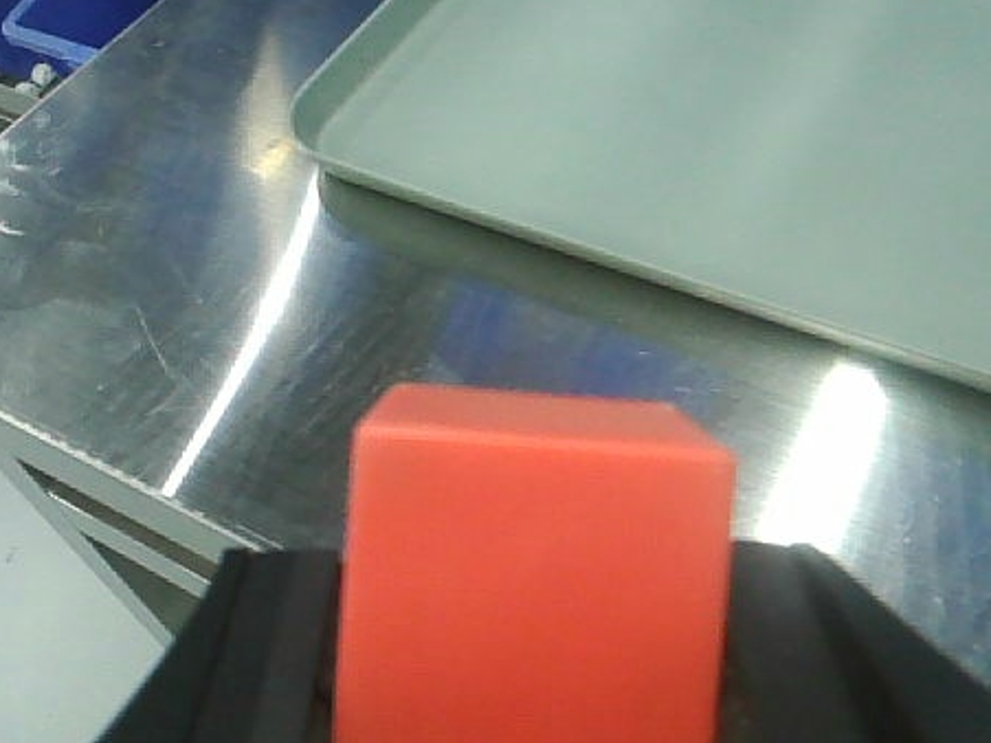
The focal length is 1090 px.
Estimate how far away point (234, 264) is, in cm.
40.6
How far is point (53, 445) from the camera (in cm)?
36.8
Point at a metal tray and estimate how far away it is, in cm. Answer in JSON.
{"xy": [908, 130], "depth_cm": 39.5}
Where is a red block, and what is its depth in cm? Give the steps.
Location: (539, 546)
Opposite edges: (342, 591), (724, 619)
Size in pixels = √((724 − 342)² + (619 − 591)²) = 383 px
Real size ≈ 3.3 cm
Depth = focal length × real size / size in pixels = 1090 × 3.3 / 383 = 9.4 cm
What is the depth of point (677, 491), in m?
0.09
